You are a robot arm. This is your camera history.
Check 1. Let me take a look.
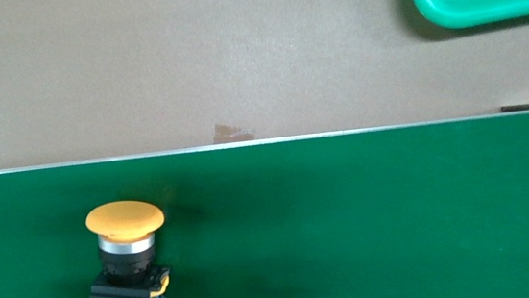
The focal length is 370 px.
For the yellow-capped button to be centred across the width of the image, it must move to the right.
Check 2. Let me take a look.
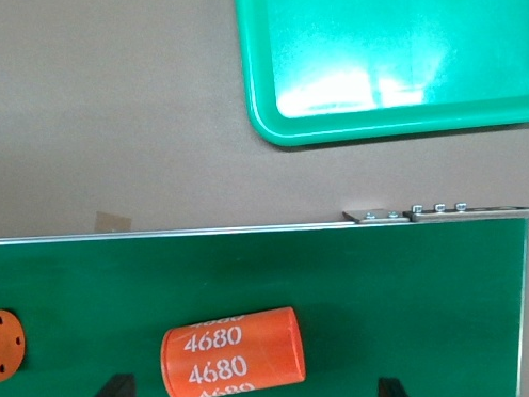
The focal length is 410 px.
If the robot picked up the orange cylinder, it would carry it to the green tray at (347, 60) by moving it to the right in the frame.
